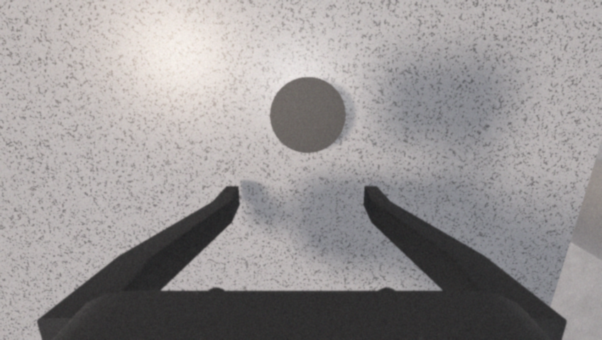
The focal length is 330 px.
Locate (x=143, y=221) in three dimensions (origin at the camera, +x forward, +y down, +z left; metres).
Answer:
(0.186, 0.029, 0.088)

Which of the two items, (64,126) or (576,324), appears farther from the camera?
(576,324)

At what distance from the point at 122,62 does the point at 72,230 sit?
0.098 metres

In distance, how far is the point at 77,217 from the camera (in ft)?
0.607

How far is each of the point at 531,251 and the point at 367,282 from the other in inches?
3.79

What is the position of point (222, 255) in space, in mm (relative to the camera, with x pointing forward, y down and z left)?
(192, 49, 45)

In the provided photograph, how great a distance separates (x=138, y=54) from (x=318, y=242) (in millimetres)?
135

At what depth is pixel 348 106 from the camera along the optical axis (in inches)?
6.72

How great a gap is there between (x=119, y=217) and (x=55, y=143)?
0.163ft

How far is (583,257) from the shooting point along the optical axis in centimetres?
108.8

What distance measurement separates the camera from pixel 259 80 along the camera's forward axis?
0.547ft

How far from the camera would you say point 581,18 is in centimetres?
16.1

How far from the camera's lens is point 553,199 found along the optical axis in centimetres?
18.6

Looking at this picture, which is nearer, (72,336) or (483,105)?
(72,336)

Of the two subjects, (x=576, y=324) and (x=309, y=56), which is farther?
(x=576, y=324)

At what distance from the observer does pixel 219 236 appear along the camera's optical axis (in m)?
0.189

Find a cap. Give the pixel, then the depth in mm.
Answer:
(307, 115), 150 mm

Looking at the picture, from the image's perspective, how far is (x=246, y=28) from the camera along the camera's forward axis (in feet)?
0.526
